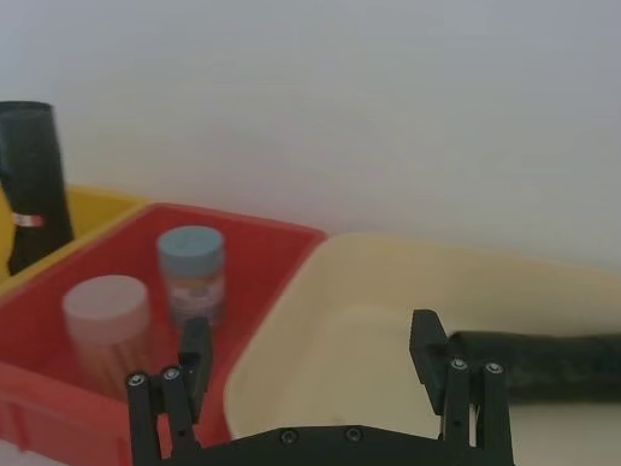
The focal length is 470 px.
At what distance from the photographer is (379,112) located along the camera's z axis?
15.32 inches

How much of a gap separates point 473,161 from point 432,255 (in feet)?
0.267

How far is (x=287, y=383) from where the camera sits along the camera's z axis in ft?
1.065

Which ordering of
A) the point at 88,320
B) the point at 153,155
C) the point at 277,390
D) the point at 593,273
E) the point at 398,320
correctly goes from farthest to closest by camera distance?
the point at 153,155 → the point at 398,320 → the point at 593,273 → the point at 277,390 → the point at 88,320

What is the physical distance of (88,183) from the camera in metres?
0.531

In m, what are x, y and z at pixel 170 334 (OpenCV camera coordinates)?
(-0.113, 0.082, 0.376)

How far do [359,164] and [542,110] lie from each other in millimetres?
145

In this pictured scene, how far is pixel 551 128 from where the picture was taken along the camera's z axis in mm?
353

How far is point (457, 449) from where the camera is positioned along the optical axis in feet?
0.361

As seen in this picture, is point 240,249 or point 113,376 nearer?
point 113,376

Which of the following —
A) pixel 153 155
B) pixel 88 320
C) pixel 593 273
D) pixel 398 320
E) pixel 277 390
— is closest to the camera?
pixel 88 320

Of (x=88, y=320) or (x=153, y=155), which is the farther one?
(x=153, y=155)

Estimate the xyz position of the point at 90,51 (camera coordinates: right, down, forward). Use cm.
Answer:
(-21.5, -17.8, 45.4)

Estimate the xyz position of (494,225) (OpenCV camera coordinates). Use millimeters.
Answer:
(152, -6, 398)

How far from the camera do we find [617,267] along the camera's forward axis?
0.379 metres

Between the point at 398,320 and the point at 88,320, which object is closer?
the point at 88,320

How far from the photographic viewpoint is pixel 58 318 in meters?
0.342

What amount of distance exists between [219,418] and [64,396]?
80 millimetres

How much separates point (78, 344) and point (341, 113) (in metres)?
0.265

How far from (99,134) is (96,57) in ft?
0.265

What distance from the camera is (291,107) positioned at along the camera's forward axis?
41.2 cm

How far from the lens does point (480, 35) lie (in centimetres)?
34.2

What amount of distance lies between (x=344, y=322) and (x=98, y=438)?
21.9 centimetres
